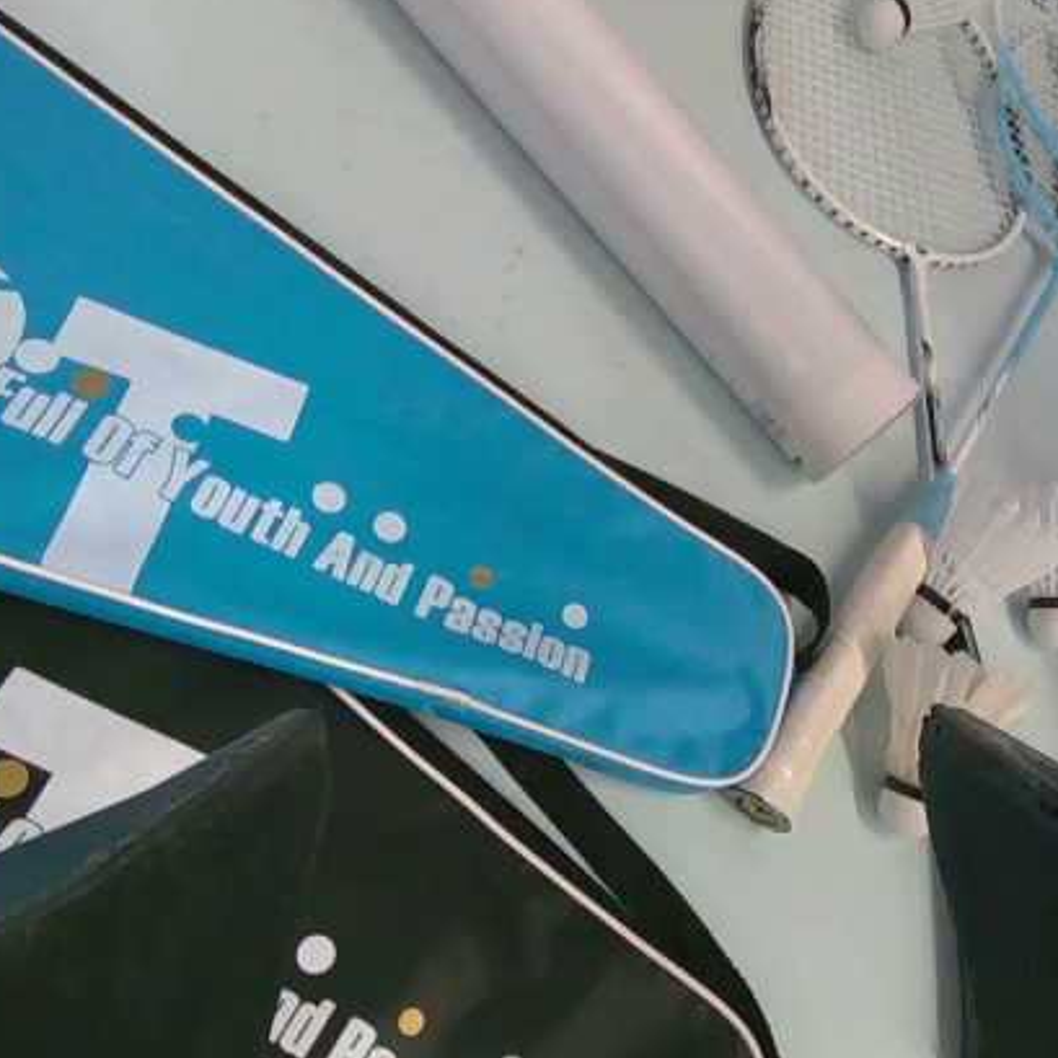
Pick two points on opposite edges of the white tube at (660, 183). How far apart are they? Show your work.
Physical size ≈ 6.2 cm
Opposite edges: (600, 236), (707, 143)
Size in pixels = √((707 − 600)² + (236 − 143)²) = 142 px
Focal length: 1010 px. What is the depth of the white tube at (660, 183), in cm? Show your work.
Distance from the camera = focal length × physical size ÷ size in pixels = 1010 × 6.2 ÷ 142 = 44.1 cm
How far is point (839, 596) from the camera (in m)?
0.475
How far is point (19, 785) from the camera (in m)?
0.311
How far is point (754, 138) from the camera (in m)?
0.544
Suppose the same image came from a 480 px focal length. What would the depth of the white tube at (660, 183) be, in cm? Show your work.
Distance from the camera = focal length × physical size ÷ size in pixels = 480 × 6.2 ÷ 142 = 21.0 cm
